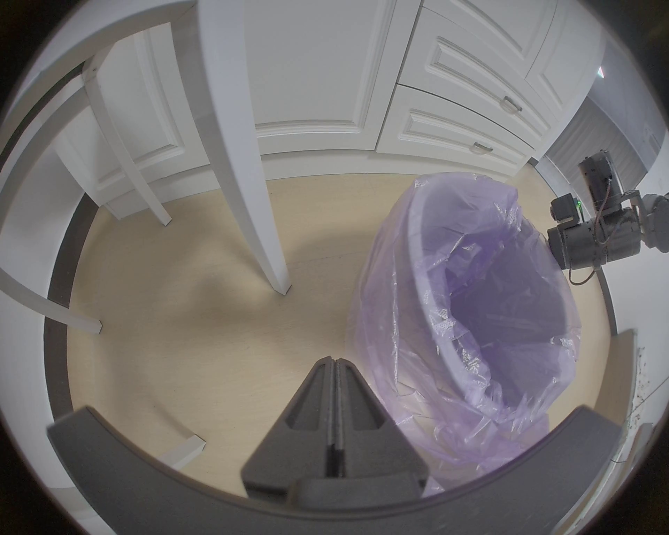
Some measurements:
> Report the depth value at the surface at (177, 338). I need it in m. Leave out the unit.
0.255
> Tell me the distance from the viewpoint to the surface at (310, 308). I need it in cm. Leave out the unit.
31.7
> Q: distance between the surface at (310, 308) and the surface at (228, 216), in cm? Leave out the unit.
29.2
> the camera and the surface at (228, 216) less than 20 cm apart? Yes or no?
no
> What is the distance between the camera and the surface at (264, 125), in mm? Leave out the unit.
301
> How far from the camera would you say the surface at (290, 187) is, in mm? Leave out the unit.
441
